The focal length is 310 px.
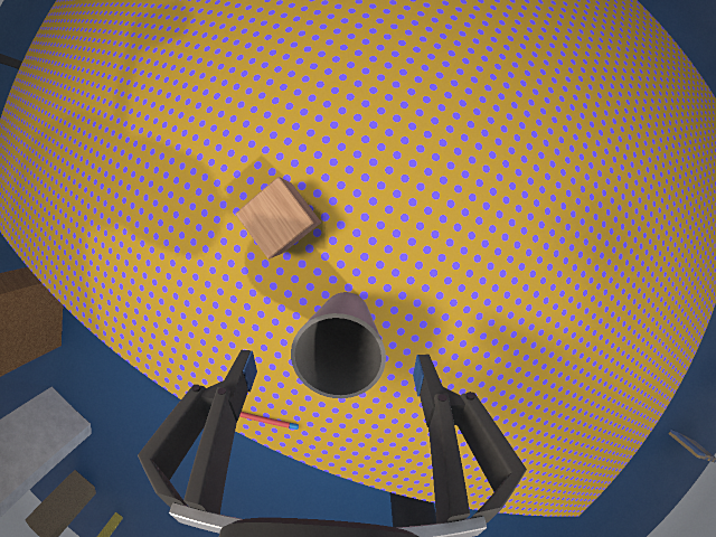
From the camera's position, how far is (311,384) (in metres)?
0.21

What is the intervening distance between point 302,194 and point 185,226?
0.445 feet

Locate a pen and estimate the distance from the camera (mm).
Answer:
(269, 421), 318 mm

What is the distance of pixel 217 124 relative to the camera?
0.27m

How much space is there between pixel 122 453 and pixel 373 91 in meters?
1.93

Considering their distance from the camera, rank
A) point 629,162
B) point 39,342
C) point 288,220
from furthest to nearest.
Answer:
point 39,342 → point 629,162 → point 288,220

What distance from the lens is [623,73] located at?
245mm

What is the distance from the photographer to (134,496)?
3.781 feet

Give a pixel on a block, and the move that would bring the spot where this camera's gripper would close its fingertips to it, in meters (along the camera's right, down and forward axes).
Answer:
(278,217), offset (-0.051, -0.098, 0.068)

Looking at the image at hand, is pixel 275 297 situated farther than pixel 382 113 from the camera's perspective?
Yes

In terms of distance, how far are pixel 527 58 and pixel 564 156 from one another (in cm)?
12.1

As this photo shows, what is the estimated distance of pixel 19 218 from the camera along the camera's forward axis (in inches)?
11.48

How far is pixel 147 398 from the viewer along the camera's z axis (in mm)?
1010

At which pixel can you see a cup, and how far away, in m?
(339, 349), 0.271 m

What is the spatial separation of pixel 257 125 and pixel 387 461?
16.36 inches

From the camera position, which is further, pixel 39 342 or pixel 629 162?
pixel 39 342

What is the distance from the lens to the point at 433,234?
288 millimetres

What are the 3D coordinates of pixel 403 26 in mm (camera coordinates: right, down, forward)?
(49, -259, 253)

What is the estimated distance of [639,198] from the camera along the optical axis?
0.27m

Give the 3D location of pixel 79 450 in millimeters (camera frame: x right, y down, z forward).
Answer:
(-1785, 1168, 1121)
